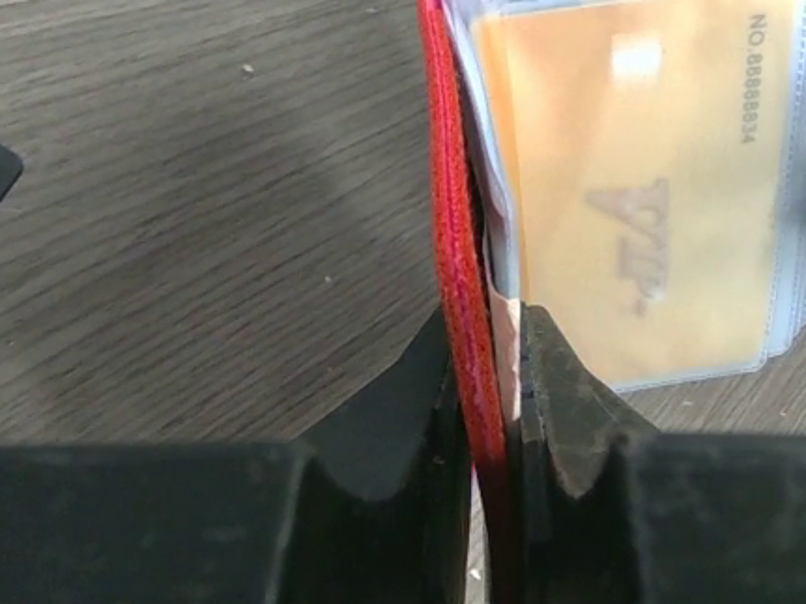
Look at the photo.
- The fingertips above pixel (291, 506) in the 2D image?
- yes
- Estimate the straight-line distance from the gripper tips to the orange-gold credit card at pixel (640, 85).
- 5.0 cm
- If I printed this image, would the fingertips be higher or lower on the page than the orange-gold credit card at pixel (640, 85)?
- lower
